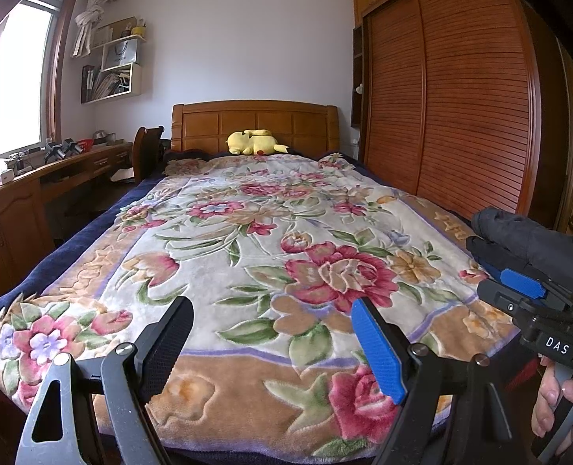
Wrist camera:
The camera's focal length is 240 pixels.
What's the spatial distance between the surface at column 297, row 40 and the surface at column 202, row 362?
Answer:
Around 92.3 in, point to point.
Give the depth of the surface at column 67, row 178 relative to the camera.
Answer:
About 37.9 in from the camera.
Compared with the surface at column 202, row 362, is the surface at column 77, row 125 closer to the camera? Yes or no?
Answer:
no
